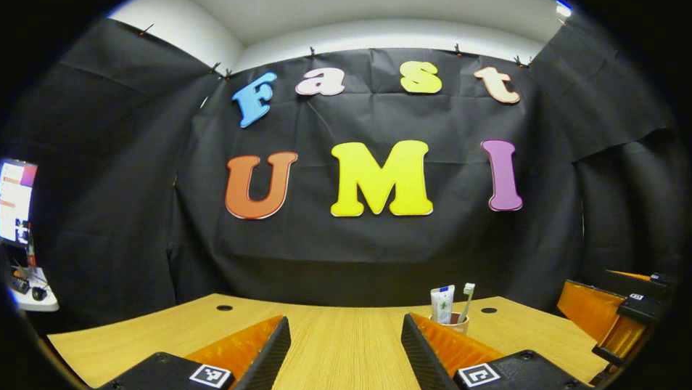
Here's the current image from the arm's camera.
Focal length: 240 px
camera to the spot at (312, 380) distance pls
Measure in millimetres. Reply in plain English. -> Approximately 172 millimeters.
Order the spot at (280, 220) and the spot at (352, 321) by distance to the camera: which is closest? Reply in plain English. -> It looks like the spot at (352, 321) is nearer.
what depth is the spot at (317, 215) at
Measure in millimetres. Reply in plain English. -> I'd say 487 millimeters.
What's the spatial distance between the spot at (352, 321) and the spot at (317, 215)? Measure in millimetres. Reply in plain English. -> Approximately 254 millimeters.
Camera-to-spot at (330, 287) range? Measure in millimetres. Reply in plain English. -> Close to 461 millimeters.
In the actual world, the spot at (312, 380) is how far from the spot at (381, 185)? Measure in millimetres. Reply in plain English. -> Somewhere around 405 millimeters.
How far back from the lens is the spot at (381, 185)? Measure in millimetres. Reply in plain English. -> 472 millimeters from the camera.
